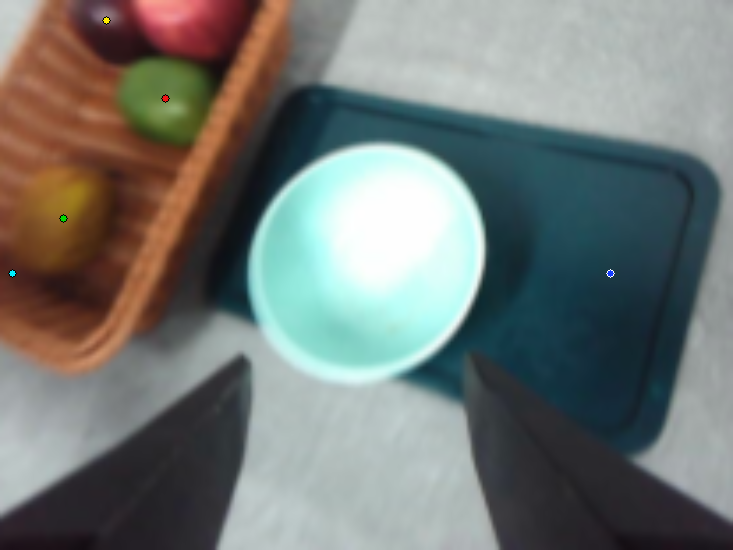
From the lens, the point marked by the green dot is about 366 millimeters away.
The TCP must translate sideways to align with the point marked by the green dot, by 178 millimeters to the left.
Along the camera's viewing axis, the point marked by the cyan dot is 418 millimeters out.
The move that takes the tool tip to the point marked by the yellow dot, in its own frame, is 161 millimeters to the left, 57 millimeters up and 308 millimeters forward.
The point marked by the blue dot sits 234 millimeters from the gripper's fingertips.
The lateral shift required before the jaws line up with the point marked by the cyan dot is 238 millimeters to the left.
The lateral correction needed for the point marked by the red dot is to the left.
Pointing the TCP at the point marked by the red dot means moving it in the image up.
